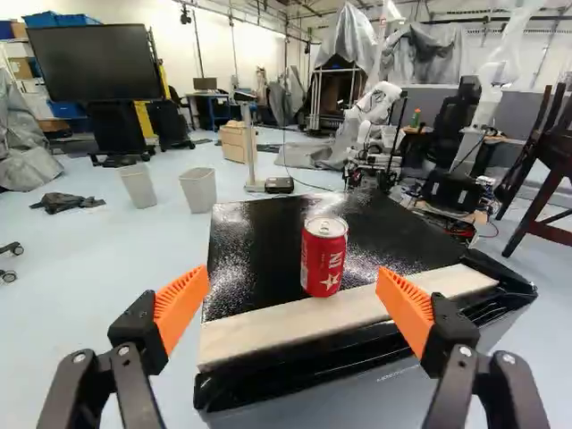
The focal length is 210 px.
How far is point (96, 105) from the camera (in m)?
3.092
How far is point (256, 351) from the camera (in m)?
0.240
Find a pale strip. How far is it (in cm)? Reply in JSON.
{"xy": [340, 314], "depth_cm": 27.5}
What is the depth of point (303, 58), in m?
8.014
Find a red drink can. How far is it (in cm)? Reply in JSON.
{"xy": [325, 256], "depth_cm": 25.9}
